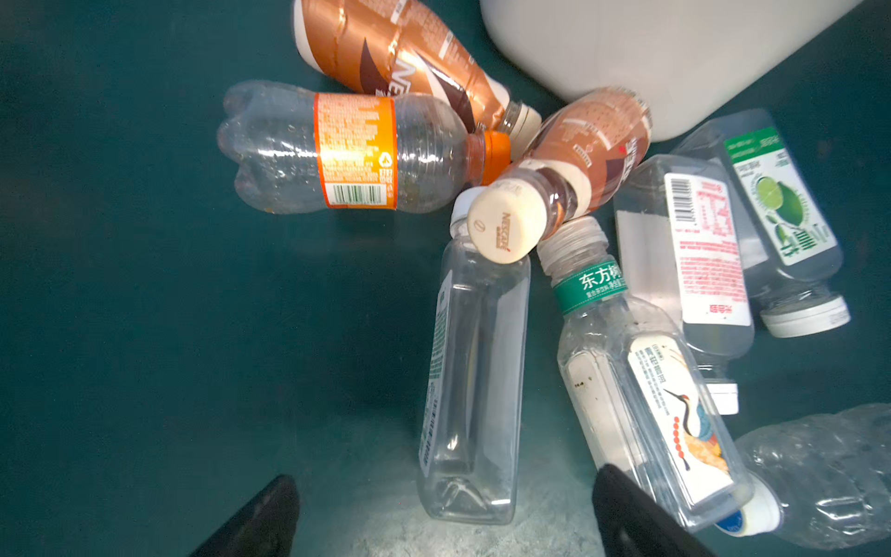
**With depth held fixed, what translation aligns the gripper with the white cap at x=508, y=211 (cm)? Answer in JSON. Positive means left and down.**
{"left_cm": -3.1, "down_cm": -6.0}

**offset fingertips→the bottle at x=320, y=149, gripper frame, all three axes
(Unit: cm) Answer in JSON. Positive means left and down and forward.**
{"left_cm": 5.8, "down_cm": -8.1, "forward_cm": 10.9}

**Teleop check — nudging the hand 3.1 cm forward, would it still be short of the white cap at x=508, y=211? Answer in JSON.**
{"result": true}

